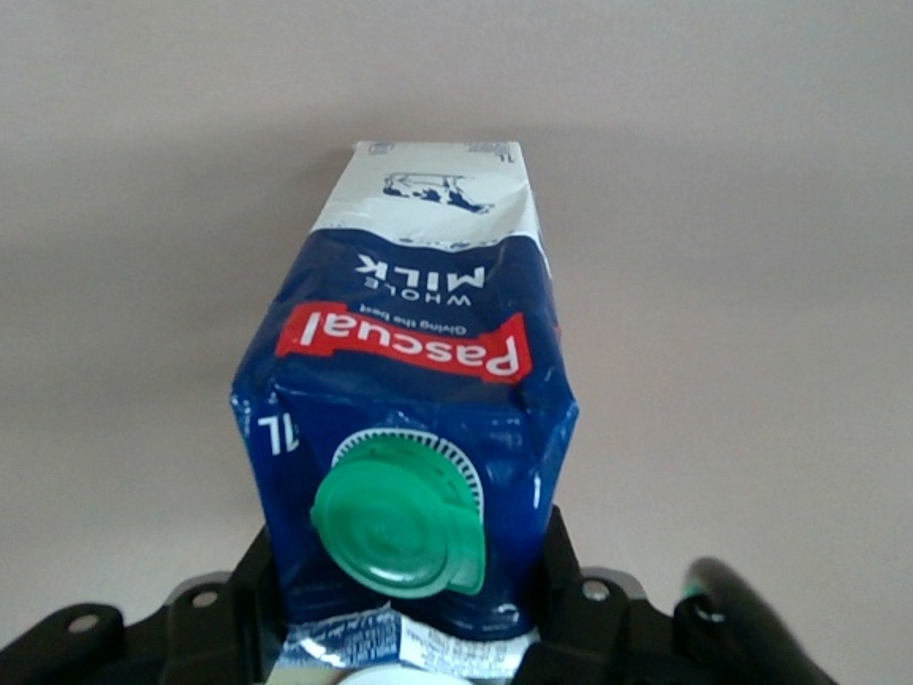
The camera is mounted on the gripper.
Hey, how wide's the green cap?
32 mm

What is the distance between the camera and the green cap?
114 mm

